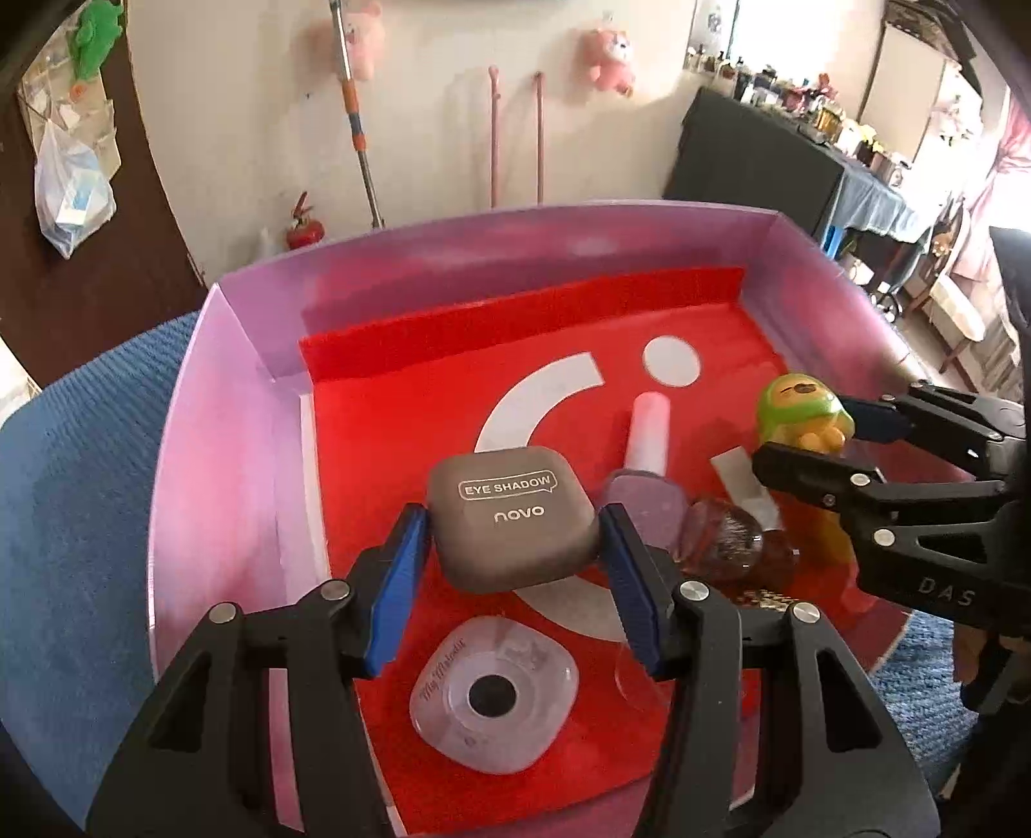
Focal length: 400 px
**Question:** Would a small pan to the right move the pink box near [214, 452] closer to the edge of the picture? Return JSON.
**Answer:** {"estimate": "yes"}

**Question:** Would shoving the brown glittery bottle near [728, 535] leftward bring it closer to the middle of the picture? Return JSON.
**Answer:** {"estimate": "yes"}

